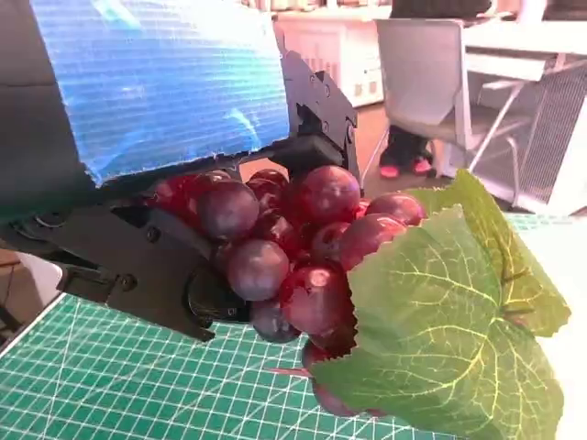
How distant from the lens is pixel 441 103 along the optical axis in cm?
143.7

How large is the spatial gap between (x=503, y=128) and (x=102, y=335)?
1.75 metres

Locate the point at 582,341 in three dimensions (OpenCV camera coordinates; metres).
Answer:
(0.174, 0.071, 0.214)

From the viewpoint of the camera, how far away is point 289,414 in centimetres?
19.0

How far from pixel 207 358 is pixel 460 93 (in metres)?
1.43

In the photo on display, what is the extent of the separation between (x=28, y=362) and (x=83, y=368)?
0.04 m

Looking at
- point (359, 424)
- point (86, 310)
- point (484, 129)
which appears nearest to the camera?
point (359, 424)

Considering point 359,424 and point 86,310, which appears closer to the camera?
point 359,424

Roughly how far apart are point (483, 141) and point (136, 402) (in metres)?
1.69

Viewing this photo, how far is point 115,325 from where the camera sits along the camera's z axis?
0.25 m

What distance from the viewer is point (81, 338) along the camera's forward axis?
0.25 m

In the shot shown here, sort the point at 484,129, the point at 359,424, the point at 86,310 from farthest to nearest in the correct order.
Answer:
the point at 484,129, the point at 86,310, the point at 359,424

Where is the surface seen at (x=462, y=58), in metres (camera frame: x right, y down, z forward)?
(0.593, -0.572, 1.240)

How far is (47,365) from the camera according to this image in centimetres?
23.0

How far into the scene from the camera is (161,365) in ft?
0.73

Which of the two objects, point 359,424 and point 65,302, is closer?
point 359,424

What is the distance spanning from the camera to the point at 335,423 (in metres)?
0.18

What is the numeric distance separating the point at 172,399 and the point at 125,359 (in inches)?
1.88

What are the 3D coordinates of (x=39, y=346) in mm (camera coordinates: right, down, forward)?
(-173, 85, 244)

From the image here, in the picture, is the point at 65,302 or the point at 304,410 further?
the point at 65,302

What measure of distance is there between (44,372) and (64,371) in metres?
0.01

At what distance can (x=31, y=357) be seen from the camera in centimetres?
23.6

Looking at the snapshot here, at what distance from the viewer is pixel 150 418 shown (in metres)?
0.20
